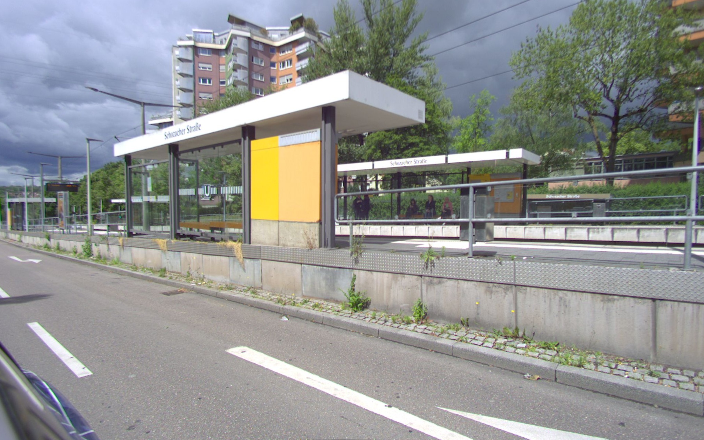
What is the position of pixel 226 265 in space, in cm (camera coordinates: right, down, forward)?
(-266, 101, 809)

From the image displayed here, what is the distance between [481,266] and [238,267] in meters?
5.26

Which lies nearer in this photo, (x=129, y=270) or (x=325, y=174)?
(x=325, y=174)

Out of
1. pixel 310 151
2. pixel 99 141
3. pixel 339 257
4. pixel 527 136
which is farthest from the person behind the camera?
pixel 527 136

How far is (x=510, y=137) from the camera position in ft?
118

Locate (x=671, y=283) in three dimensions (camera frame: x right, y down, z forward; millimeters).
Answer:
(2843, 548, 3202)

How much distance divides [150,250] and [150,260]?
0.28 m

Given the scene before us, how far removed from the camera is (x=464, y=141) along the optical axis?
6052cm

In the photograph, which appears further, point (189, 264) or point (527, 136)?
point (527, 136)

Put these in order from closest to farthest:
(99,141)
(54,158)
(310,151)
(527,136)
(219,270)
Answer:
(310,151), (219,270), (99,141), (527,136), (54,158)

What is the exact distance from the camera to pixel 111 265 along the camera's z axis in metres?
12.2

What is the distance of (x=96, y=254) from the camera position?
47.9 feet

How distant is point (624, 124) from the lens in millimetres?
24631

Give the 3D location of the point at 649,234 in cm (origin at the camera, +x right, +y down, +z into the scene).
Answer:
(836, 41, 1008)

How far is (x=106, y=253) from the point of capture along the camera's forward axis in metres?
13.7

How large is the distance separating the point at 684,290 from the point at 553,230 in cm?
928

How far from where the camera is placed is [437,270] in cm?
467

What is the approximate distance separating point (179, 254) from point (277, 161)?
4597 millimetres

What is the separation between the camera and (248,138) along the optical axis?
7.55 m

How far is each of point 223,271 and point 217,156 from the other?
5.41 metres

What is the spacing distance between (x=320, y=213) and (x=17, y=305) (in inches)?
234

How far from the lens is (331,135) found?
6004 mm

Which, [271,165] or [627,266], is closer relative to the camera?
[627,266]
